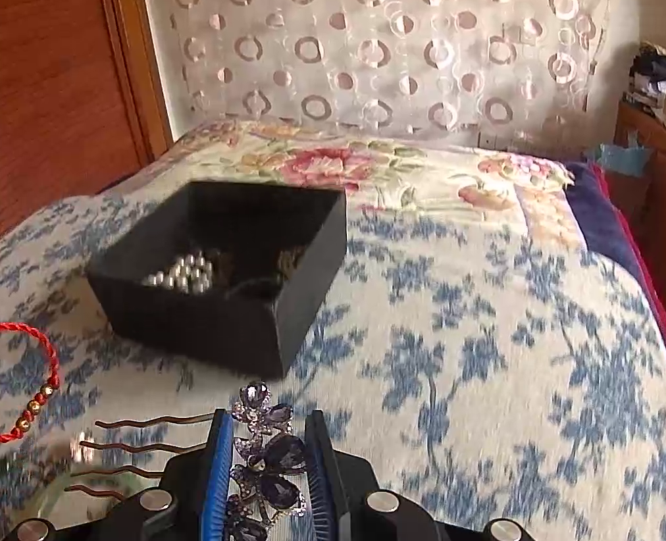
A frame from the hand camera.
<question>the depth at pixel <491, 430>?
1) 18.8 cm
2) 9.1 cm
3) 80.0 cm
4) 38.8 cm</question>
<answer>1)</answer>
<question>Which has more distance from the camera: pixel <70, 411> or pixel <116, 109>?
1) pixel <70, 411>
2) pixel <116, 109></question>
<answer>2)</answer>
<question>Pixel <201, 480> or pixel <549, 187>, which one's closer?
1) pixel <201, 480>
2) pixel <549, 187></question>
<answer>1)</answer>
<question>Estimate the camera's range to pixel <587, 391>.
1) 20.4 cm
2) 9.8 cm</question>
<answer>1)</answer>
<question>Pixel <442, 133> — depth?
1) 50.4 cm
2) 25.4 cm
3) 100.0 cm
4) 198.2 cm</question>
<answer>4)</answer>
